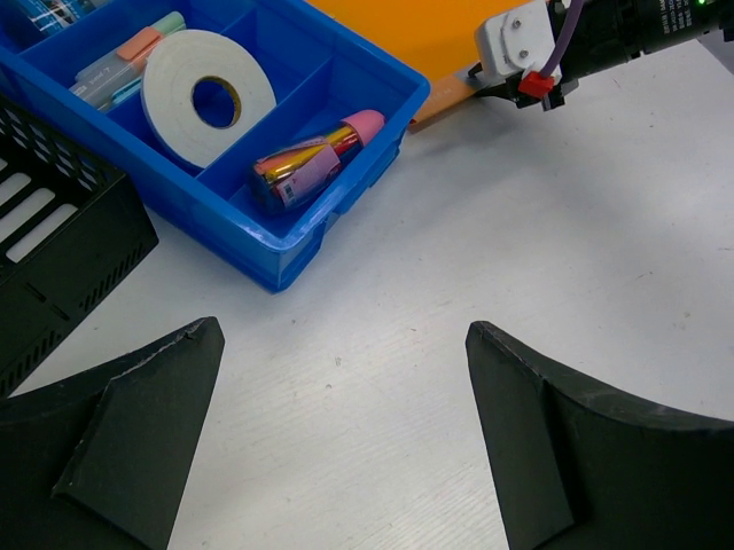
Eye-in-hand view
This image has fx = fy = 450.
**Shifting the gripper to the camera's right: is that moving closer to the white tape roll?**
no

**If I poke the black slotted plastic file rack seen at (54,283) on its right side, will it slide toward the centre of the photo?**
no

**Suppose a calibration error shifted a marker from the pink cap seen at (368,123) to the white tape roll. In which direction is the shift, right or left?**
left

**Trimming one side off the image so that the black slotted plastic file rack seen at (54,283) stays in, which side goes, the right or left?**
right

